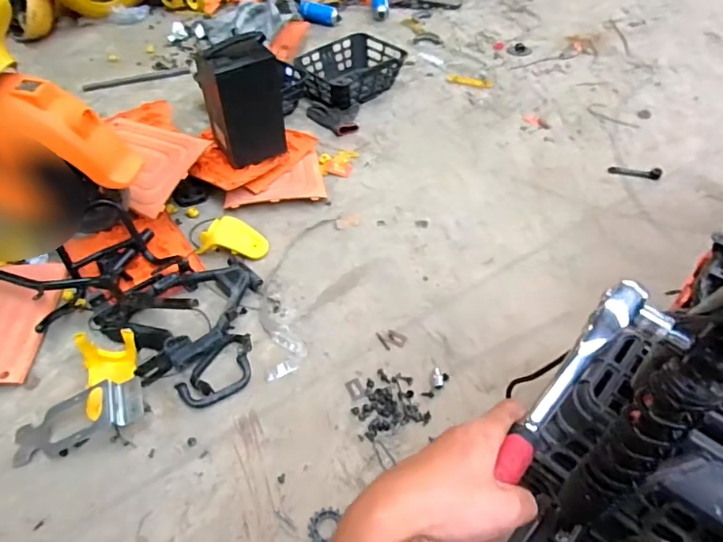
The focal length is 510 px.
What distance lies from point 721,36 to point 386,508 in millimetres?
2306

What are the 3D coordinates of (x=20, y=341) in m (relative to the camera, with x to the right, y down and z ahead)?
(-0.700, 0.145, 0.991)

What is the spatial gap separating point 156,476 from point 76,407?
20.9 cm

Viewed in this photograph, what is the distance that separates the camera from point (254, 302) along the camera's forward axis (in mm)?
1105

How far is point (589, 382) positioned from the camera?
72.6cm

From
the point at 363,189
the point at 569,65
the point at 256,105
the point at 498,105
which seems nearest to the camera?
the point at 256,105

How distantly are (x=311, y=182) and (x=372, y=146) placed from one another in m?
0.26

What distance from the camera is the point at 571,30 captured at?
6.452ft

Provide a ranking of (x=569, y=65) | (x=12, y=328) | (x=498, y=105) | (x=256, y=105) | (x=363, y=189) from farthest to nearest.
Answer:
(x=569, y=65) → (x=498, y=105) → (x=363, y=189) → (x=256, y=105) → (x=12, y=328)

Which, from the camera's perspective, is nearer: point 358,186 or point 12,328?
point 12,328

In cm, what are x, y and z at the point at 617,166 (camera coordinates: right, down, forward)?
(67.2, -27.5, 144.2)

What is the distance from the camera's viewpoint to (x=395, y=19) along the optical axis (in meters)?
2.07

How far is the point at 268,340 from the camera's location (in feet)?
3.41

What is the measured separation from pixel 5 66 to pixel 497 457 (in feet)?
3.75

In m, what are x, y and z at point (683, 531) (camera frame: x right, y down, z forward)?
(0.394, 0.321, 0.660)

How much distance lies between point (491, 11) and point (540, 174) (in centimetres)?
101.3

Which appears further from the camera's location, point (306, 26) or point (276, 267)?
point (306, 26)

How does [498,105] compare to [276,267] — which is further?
[498,105]

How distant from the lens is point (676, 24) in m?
2.04

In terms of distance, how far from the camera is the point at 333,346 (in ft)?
3.42

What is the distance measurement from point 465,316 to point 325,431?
1.284 feet

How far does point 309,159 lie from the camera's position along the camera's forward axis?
4.681ft

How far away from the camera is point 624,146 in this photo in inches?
57.85
